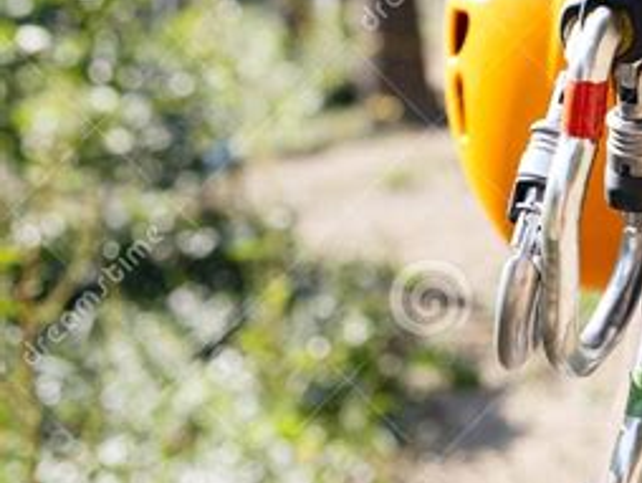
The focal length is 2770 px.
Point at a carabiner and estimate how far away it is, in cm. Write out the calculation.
Position in the image: (575, 180)
Endpoints: (582, 372), (615, 8)
Apparent size = sqrt((615 - 582)^2 + (372 - 8)^2) = 365 px
Actual size: about 11.1 cm
Distance = focal length * actual size / apparent size = 2770 * 11.1 / 365 = 84.2 cm
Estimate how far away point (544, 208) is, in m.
0.829
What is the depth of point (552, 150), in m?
0.853
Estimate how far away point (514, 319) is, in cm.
83.3
